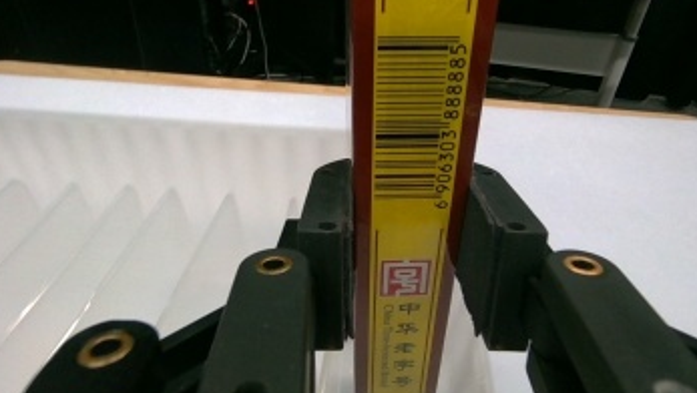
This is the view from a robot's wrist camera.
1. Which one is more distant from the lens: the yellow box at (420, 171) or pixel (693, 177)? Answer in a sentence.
I'd go with pixel (693, 177).
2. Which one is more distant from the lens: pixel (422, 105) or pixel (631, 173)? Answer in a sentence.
I'd go with pixel (631, 173).
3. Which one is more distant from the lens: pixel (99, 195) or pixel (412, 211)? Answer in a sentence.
I'd go with pixel (99, 195).
